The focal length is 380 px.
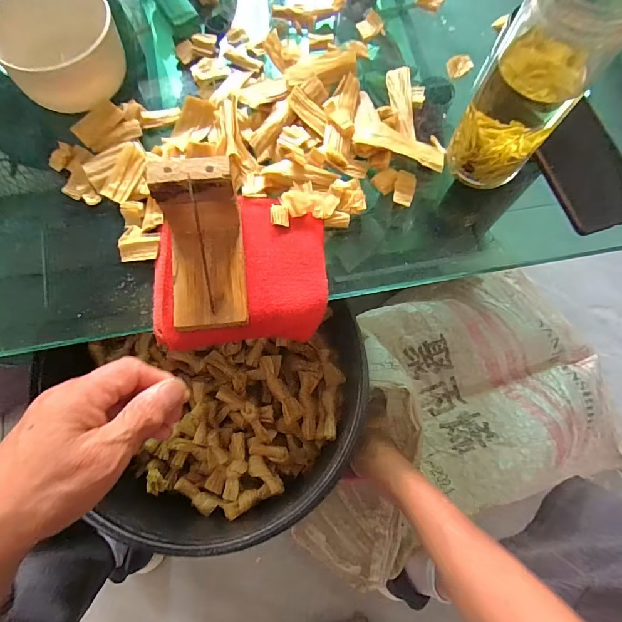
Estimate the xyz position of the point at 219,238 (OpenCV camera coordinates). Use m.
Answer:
(-0.081, -0.060, 0.330)

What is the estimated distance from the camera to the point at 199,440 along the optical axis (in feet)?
1.350

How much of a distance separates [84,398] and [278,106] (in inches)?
12.59

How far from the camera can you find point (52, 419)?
19.1 cm

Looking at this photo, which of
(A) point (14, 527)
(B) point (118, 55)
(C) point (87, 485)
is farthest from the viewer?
(B) point (118, 55)

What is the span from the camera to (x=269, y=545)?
25.53 inches

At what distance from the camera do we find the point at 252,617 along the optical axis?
0.606 metres

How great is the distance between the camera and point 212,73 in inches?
15.92

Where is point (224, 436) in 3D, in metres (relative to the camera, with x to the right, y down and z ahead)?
(-0.106, 0.153, 0.439)

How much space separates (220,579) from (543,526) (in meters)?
0.525

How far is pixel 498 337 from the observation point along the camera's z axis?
62.7cm

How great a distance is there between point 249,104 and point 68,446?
35.0 centimetres

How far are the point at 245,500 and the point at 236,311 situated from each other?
0.235 metres

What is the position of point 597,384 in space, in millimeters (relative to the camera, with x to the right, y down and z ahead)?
(464, 126, 644)

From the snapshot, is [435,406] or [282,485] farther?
[435,406]

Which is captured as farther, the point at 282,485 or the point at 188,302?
the point at 282,485

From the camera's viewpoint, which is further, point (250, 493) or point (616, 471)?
point (616, 471)

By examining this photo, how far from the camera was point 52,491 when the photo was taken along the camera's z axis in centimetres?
17.8

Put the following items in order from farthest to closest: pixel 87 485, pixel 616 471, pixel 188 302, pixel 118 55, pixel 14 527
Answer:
pixel 616 471
pixel 118 55
pixel 188 302
pixel 87 485
pixel 14 527

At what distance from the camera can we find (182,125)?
38.6cm

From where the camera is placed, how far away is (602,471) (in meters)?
0.714

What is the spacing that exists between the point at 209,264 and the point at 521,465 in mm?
521

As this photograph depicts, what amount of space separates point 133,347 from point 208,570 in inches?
18.52
